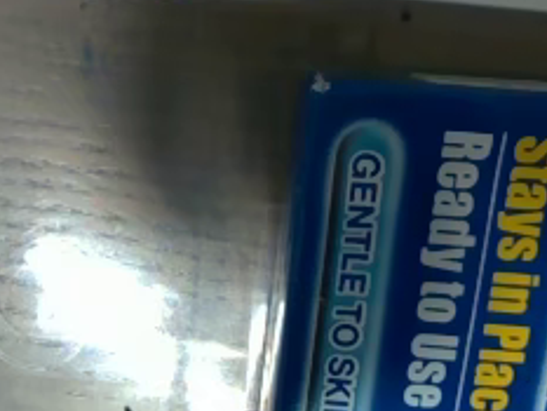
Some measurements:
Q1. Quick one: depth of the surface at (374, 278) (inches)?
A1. Maybe 3.8 in.

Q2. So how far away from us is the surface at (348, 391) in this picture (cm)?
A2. Approximately 9.9 cm.

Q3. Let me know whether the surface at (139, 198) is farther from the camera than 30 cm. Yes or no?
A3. no

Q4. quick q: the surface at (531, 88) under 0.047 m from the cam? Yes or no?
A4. no

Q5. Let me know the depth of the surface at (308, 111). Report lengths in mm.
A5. 91 mm, roughly.

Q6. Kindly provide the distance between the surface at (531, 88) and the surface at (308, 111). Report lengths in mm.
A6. Looks like 25 mm.

